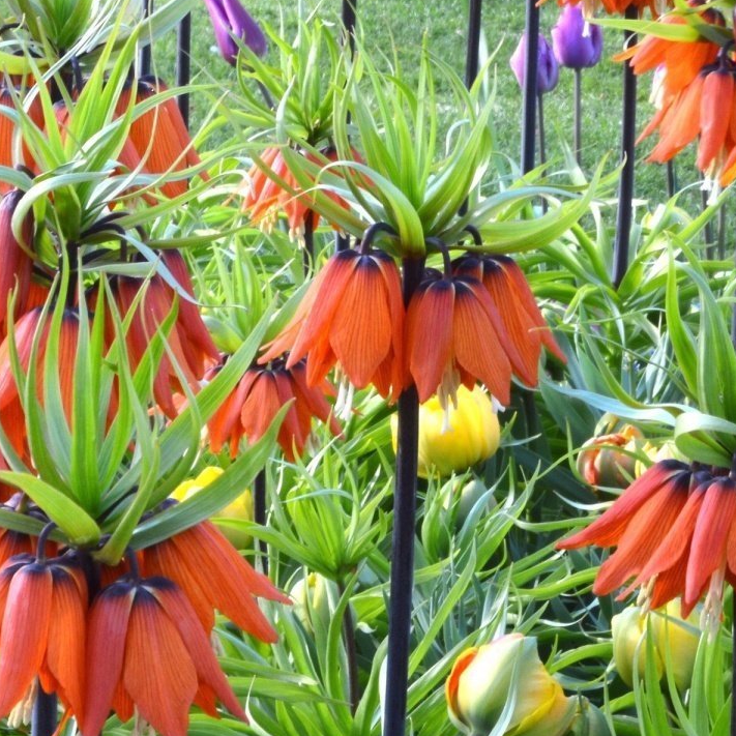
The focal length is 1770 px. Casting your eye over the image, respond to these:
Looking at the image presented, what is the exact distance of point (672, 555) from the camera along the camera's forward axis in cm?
130

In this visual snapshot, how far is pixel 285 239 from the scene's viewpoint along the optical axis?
2263 millimetres

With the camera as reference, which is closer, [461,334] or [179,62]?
[461,334]

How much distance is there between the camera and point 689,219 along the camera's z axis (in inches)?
133

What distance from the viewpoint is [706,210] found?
9.65ft

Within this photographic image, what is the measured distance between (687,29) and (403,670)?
106 cm

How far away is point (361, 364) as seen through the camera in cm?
144

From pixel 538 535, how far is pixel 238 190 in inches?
42.9

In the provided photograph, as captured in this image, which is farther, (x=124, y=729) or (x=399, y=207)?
(x=124, y=729)

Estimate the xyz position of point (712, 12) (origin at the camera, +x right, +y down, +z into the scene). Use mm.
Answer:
(452, -466, 2321)

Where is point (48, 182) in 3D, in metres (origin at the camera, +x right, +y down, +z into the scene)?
(-0.21, -0.12, 1.18)

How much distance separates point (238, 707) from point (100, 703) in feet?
0.31

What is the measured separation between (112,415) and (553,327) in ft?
5.20

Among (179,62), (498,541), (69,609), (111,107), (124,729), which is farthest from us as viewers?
(179,62)

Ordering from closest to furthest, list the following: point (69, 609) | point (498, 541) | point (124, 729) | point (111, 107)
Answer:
point (69, 609) < point (111, 107) < point (124, 729) < point (498, 541)

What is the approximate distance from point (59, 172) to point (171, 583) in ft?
1.02

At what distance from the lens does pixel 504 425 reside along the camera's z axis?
2.70 meters

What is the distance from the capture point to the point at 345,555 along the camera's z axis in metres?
1.93

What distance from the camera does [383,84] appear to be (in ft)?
5.50

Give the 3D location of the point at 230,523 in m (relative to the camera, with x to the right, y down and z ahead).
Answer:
(-0.11, 0.12, 1.36)

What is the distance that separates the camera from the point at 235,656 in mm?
1906

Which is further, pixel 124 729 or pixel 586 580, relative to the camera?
pixel 586 580

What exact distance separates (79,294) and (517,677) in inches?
28.8
